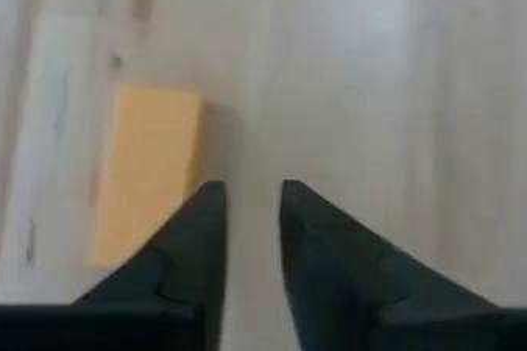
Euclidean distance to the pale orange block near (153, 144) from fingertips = 69 mm
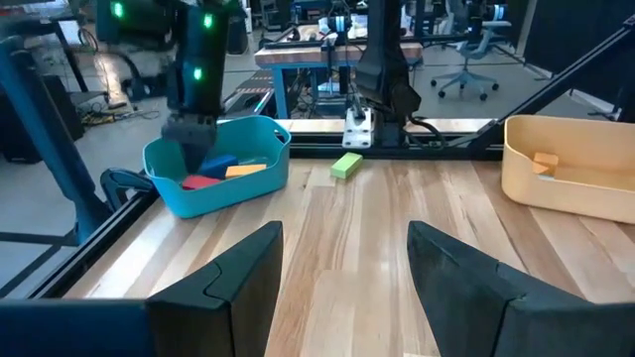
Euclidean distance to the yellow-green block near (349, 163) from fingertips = 425 mm
